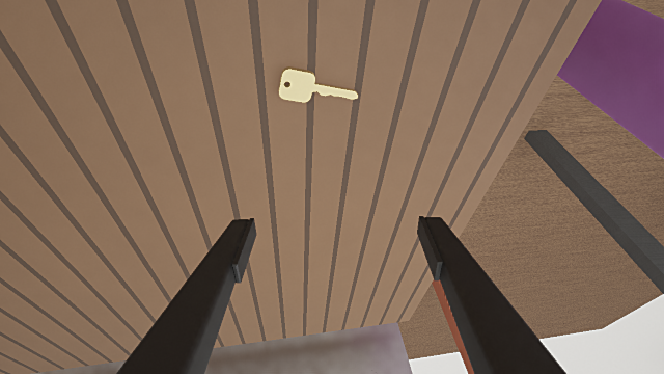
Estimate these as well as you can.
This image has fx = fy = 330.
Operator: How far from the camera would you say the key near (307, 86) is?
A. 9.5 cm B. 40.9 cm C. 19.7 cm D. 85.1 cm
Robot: C
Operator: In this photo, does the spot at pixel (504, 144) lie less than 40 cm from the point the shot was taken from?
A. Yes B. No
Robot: A
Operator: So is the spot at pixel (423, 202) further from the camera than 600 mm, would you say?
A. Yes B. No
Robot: B
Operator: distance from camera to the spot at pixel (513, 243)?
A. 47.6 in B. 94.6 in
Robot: B
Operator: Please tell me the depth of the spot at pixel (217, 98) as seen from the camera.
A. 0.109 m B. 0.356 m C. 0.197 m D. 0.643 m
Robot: C
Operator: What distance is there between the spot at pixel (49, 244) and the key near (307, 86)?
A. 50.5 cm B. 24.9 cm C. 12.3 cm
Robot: B
